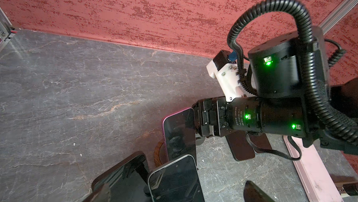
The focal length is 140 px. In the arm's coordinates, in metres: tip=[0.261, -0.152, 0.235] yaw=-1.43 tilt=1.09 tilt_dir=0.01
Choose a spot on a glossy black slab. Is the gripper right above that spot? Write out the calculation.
Glossy black slab: pixel (123, 186)
Where the gripper would land: (156, 201)
Offset right in the image: about -0.045 m
Offset up in the image: about 0.017 m
Image right, in the arm's axes = (cos(yaw), sin(yaw)) = (cos(-1.43), sin(-1.43)) = (0.140, -0.990)
Image up, in the arm's axes = (-sin(yaw), cos(yaw)) = (0.990, 0.140)
Move = offset right * image right + offset up * image up = -0.045 * (0.140, -0.990) + 0.017 * (0.990, 0.140) = (0.011, 0.047) m
New position = tip + move = (0.261, -0.152) + (0.011, 0.047) = (0.272, -0.105) m
Length of the move = sqrt(0.011^2 + 0.047^2) = 0.048 m
Lined up (within 0.02 m)? 0.048 >= 0.02, so no
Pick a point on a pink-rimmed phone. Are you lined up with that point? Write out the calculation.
Pink-rimmed phone: pixel (179, 134)
Where the gripper would land: (156, 201)
Offset right in the image: about 0.038 m
Offset up in the image: about 0.103 m
Image right, in the arm's axes = (cos(yaw), sin(yaw)) = (cos(-1.43), sin(-1.43)) = (0.140, -0.990)
Image up, in the arm's axes = (-sin(yaw), cos(yaw)) = (0.990, 0.140)
Move = offset right * image right + offset up * image up = 0.038 * (0.140, -0.990) + 0.103 * (0.990, 0.140) = (0.107, -0.023) m
New position = tip + move = (0.261, -0.152) + (0.107, -0.023) = (0.368, -0.175) m
Length of the move = sqrt(0.107^2 + (-0.023)^2) = 0.109 m
Lined up (within 0.02 m)? 0.109 >= 0.02, so no
